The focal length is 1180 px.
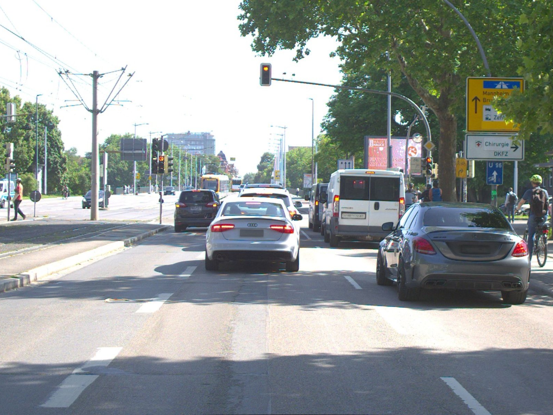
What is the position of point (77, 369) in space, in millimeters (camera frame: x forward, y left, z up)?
(10139, 1697, -1378)

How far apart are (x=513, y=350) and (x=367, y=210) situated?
21.2 metres

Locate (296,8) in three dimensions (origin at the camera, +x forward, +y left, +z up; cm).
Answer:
(3862, -66, 647)

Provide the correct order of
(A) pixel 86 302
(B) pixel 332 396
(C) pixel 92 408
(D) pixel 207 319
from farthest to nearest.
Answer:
(A) pixel 86 302 > (D) pixel 207 319 > (B) pixel 332 396 > (C) pixel 92 408

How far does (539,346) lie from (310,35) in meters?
30.8

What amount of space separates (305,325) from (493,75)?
31491mm

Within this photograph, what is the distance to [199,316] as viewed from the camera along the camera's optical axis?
14.3 meters

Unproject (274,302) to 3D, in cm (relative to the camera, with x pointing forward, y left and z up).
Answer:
(1639, 3, -130)

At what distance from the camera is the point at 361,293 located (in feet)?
60.0

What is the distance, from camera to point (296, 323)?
13663 mm

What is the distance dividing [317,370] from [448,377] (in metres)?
1.12

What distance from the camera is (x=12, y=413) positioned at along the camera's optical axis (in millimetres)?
8095

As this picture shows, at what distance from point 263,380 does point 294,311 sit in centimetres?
539

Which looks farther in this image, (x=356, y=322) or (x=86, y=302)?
(x=86, y=302)

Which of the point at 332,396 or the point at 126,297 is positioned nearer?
the point at 332,396

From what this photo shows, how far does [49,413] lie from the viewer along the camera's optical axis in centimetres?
823

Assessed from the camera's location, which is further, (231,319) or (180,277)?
(180,277)

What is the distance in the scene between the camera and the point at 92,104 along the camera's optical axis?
5750 cm

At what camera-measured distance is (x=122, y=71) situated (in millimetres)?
57468

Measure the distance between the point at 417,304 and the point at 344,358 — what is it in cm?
569

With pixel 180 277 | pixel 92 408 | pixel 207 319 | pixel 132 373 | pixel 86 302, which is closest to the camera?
pixel 92 408

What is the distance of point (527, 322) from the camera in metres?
14.6

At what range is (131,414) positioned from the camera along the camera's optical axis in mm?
8111
